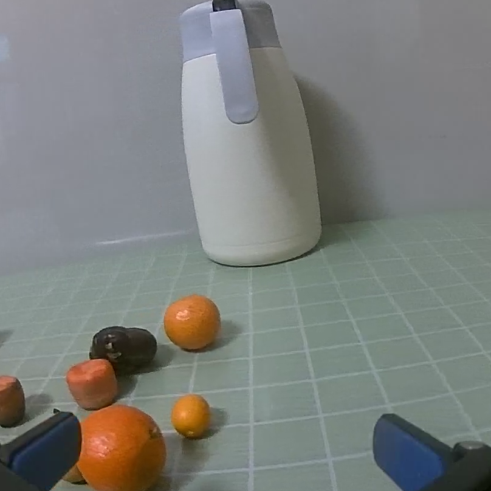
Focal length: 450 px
### For a two-finger grasp, how wide is the dark fruit at (124,347)? Tell me briefly.
That'd be about 4.3 centimetres.

### How distant is the dark fruit at (124,347) from the large orange at (121,451)? Tell me briefly.
Looks like 10.8 centimetres.

### Estimate the distance from the camera to the large orange at (121,451). Tell me briefly.
Maybe 17.6 centimetres.

### How far away from the viewer does the dark fruit at (124,347) sit? Tell me briefly.
Maybe 27.7 centimetres.

